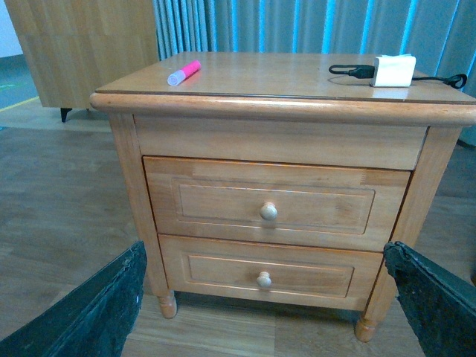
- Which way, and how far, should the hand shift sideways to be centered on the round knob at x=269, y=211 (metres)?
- 0.036 m to the right
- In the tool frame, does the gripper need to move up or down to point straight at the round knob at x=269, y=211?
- Down
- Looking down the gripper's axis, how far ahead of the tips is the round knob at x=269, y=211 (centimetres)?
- Approx. 27.3 cm
